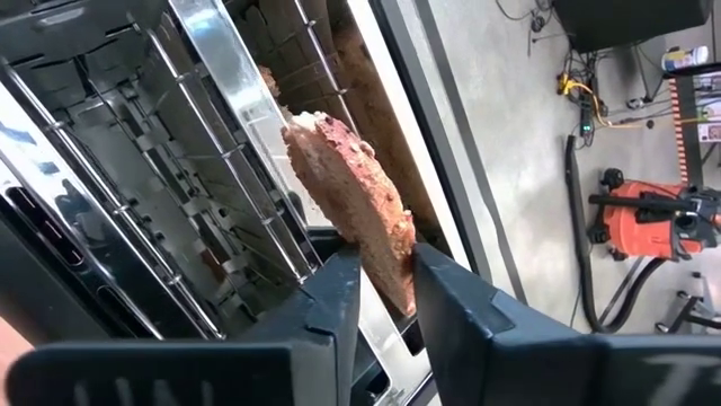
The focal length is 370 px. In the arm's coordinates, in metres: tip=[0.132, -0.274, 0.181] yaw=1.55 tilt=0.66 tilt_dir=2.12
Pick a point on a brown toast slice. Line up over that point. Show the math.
Brown toast slice: at (343, 185)
Spot straight below the gripper: (388, 265)
Gap right in the picture ≈ -0.016 m
Gap up in the picture ≈ 0.024 m
Picture right, in the arm's axes = (cos(yaw), sin(yaw)) = (cos(1.55), sin(1.55)) = (0.021, 1.000)
Picture up, in the arm's axes = (-sin(yaw), cos(yaw)) = (-1.000, 0.021)
Move = gap right * picture right + gap up * picture up = -0.016 * (0.021, 1.000) + 0.024 * (-1.000, 0.021) = (-0.024, -0.015) m
Target = tip + move = (0.132, -0.274) + (-0.024, -0.015) = (0.108, -0.289) m
Length of the move = sqrt((-0.024)^2 + (-0.015)^2) = 0.028 m
Lined up already (within 0.02 m)? 0.028 >= 0.02, so no
